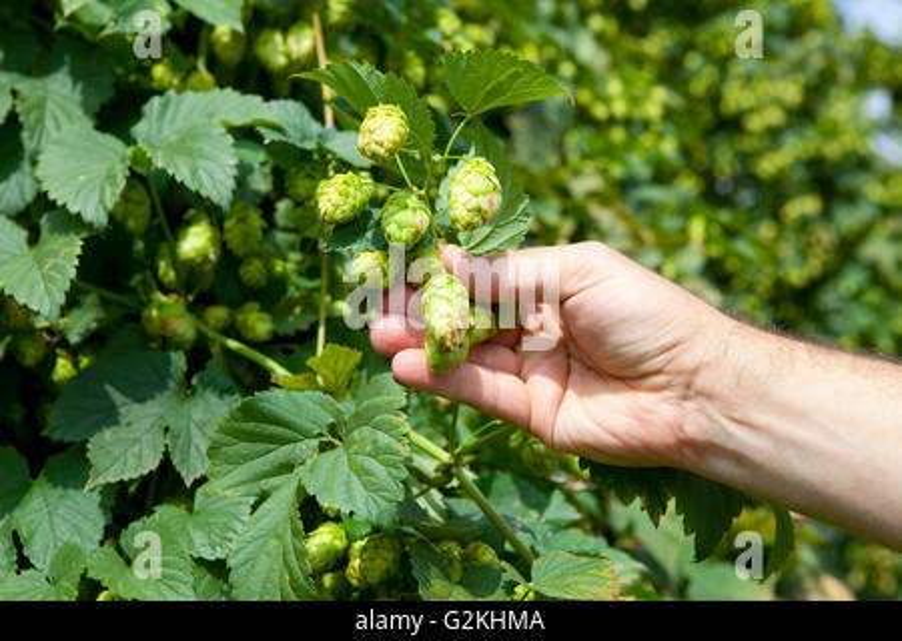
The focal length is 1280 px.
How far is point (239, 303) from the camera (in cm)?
70.7
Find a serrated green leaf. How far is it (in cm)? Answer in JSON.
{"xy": [267, 439], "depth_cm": 58.9}
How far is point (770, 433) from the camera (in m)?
0.610
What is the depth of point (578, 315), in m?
0.620
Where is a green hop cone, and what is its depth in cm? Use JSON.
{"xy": [445, 323], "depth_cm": 56.1}
